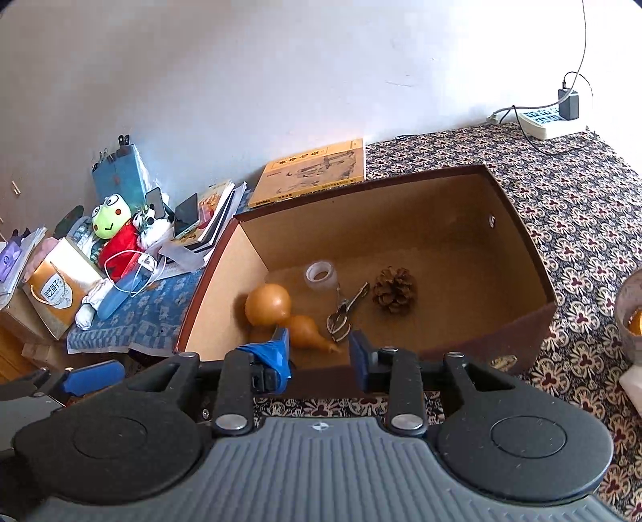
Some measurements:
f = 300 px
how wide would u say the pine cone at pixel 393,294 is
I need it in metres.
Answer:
It's about 0.044 metres across.
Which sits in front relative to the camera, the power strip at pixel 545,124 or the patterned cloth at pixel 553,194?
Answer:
The patterned cloth is the nearer one.
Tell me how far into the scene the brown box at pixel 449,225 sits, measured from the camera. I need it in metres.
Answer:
Maybe 0.334 metres.
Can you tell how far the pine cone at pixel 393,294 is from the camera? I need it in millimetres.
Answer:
I'd say 296 millimetres.
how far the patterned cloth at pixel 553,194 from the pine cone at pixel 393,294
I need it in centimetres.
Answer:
I'd say 31.3 centimetres.
